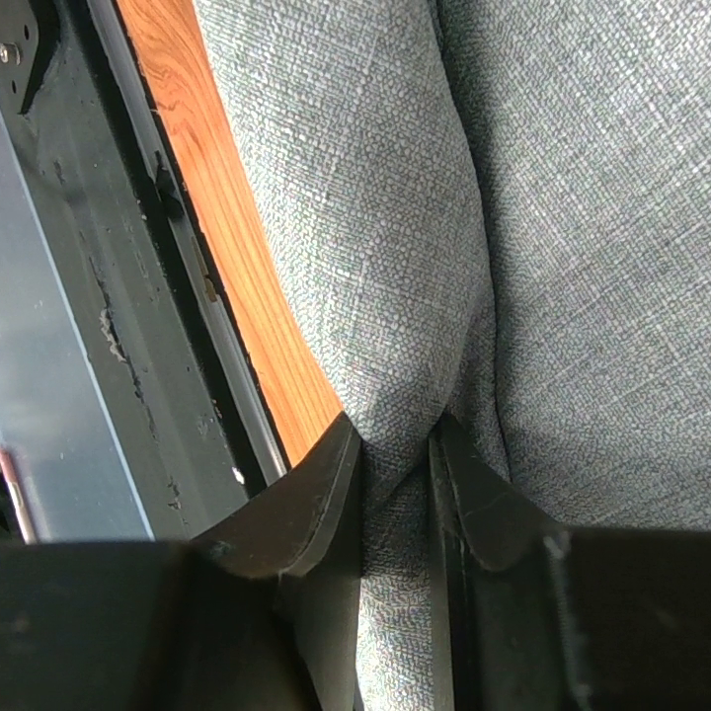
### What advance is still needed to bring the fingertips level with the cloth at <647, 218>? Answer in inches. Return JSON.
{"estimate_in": 0.3}

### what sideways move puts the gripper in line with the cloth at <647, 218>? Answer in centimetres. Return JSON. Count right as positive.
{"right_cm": 4.5}

